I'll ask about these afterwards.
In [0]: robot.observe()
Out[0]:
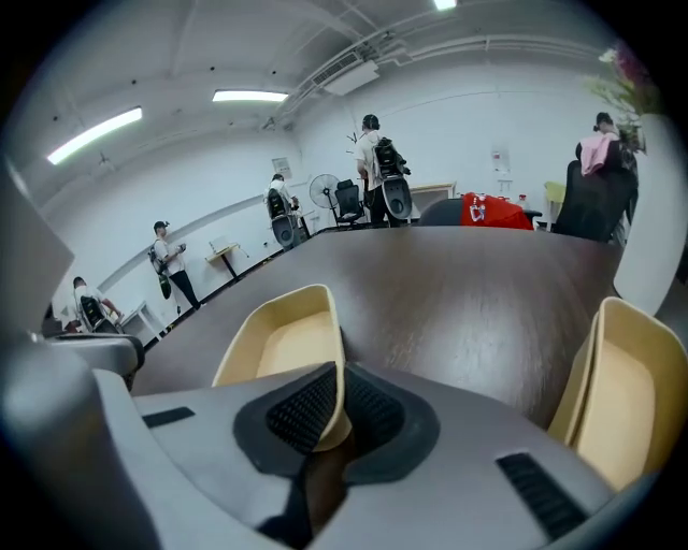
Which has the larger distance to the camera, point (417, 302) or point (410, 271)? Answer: Point (410, 271)
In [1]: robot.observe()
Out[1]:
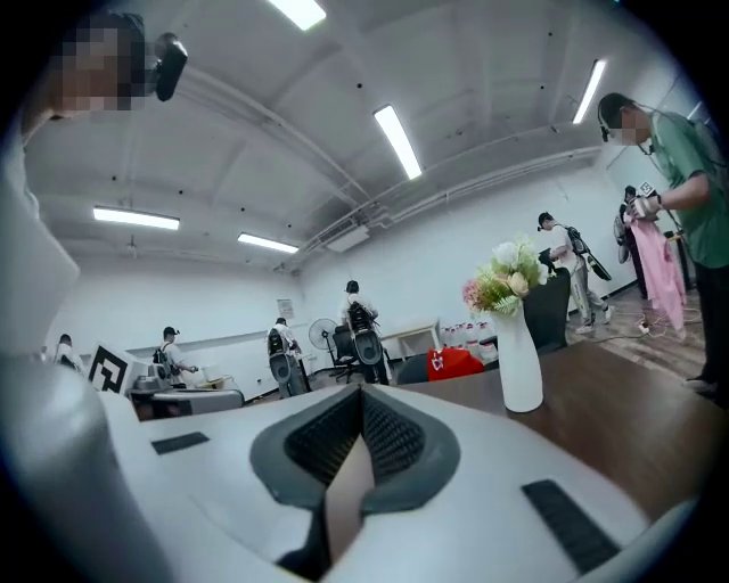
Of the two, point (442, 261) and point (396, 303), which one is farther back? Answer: Point (396, 303)
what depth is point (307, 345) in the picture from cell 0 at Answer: 158 millimetres
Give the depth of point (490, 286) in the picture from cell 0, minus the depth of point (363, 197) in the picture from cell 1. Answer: -3066 millimetres
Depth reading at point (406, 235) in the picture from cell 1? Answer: 3378 millimetres
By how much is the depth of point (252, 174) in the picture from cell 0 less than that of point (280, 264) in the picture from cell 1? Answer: 1079 millimetres
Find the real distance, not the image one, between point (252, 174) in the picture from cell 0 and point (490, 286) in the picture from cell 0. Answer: 4050 millimetres
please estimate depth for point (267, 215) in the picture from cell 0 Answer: 3261 millimetres
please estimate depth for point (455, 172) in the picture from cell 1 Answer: 2705 millimetres
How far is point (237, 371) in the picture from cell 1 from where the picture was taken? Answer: 2795 millimetres
